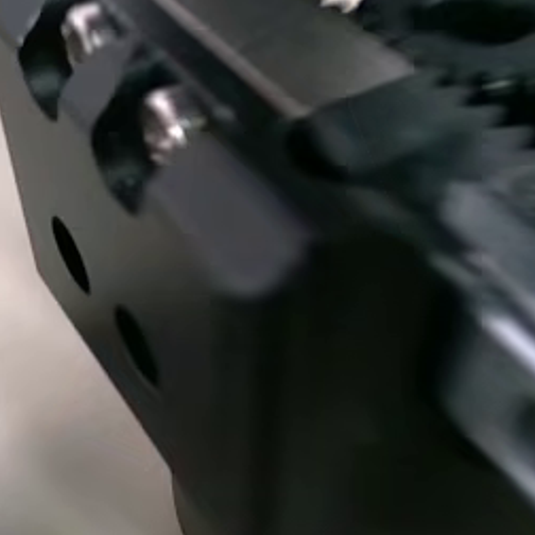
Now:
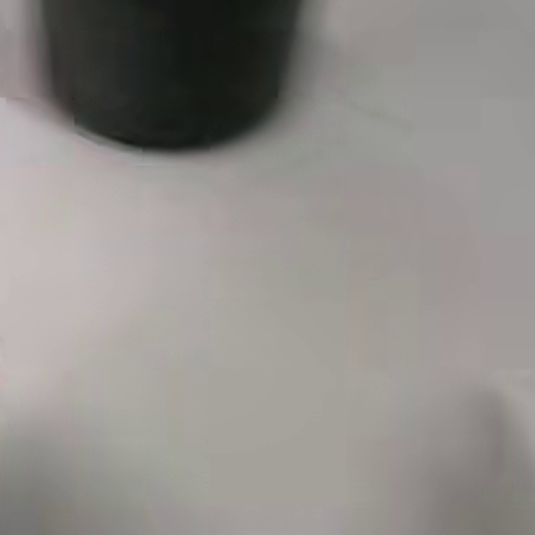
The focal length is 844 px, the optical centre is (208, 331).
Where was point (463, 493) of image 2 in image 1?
out of view
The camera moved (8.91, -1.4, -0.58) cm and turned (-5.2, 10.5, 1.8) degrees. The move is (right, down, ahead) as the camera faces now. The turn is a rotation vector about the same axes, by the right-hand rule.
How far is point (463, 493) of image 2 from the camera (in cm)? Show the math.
In image 1: out of view, so can't triangulate
Depth ≈ 11.1 cm
